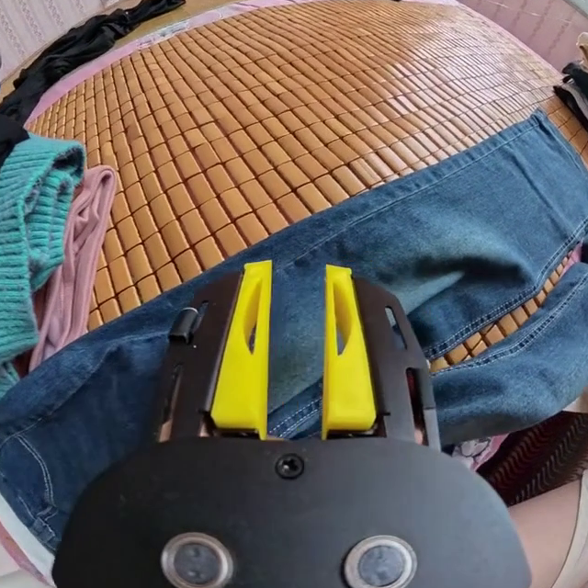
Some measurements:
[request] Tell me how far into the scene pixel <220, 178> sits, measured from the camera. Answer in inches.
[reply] The depth is 10.5 inches.
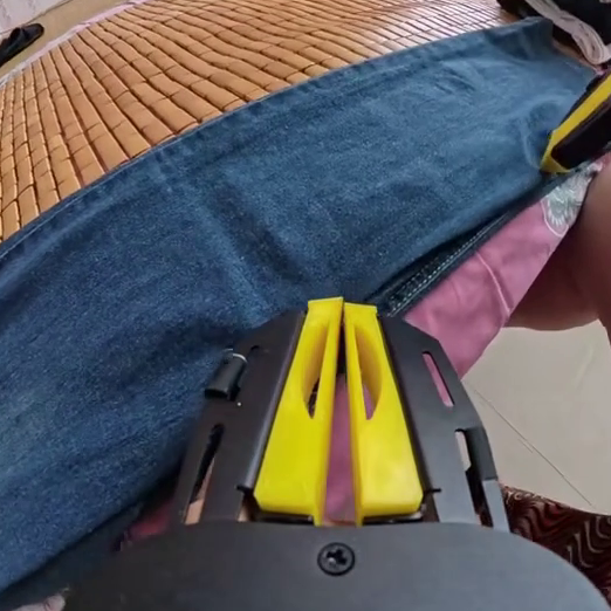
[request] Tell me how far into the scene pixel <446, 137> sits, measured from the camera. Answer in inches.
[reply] The depth is 9.2 inches.
